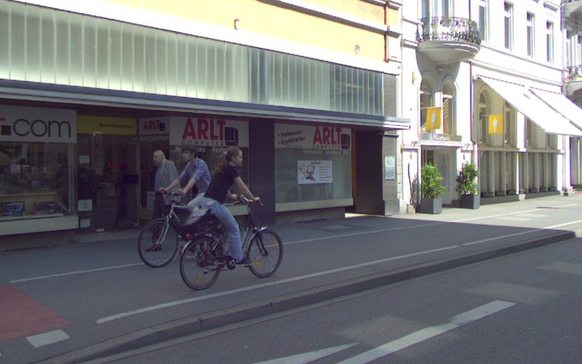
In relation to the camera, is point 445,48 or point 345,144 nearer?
point 345,144

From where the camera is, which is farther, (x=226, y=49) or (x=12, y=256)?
(x=226, y=49)

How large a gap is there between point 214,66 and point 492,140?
14.0 meters

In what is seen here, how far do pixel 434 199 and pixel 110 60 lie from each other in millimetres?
11255

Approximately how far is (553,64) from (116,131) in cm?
2348

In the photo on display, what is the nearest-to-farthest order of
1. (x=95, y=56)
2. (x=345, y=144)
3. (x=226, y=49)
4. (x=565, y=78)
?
(x=95, y=56)
(x=226, y=49)
(x=345, y=144)
(x=565, y=78)

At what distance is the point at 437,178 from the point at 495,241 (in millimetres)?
6942

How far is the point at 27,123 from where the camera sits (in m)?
8.79

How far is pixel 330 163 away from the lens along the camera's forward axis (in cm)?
1464

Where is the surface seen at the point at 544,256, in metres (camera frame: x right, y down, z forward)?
(4.43, 1.26, 9.78)

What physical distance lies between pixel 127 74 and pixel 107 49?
0.63 m

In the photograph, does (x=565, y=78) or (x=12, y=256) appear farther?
(x=565, y=78)

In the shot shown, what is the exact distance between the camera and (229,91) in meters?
13.0

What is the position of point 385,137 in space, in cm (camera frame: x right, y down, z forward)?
(287, -132, 1642)

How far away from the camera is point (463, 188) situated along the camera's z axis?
20.2m

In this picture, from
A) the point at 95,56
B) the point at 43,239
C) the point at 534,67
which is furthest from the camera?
the point at 534,67

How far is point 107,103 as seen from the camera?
29.1 ft

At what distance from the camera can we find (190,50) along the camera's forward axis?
1218 cm

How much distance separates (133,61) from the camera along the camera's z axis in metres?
11.1

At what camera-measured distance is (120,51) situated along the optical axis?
10.9m

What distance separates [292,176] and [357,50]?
463cm

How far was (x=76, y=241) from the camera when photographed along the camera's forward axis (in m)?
9.67

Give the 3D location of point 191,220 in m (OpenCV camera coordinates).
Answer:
(-1.19, 0.44, 6.18)
